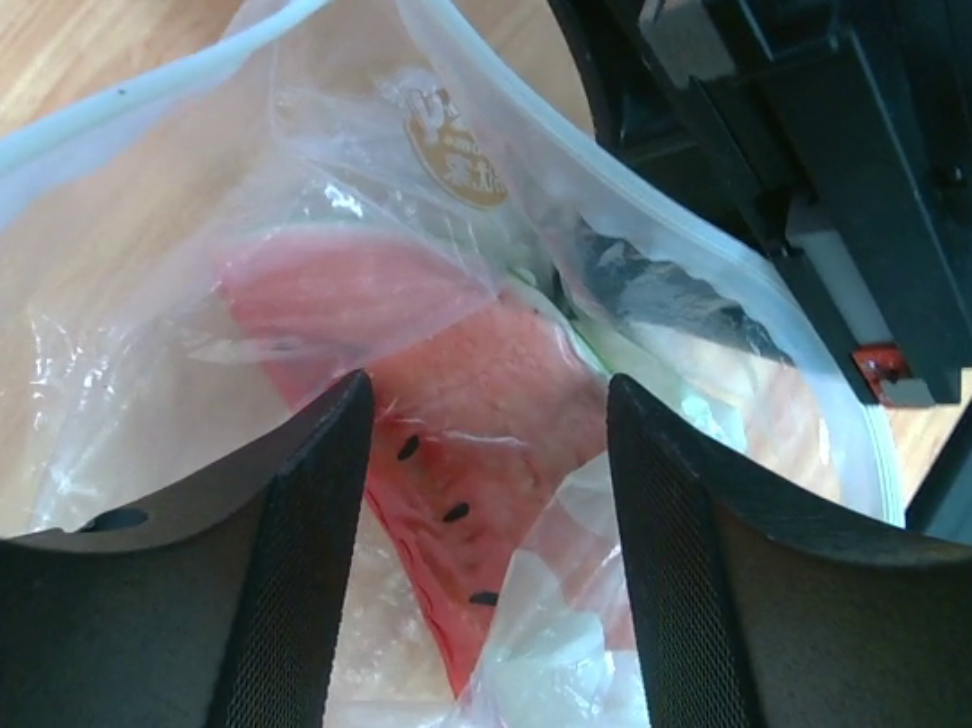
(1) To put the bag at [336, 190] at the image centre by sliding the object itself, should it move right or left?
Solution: right
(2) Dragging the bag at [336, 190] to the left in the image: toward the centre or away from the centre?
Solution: away from the centre
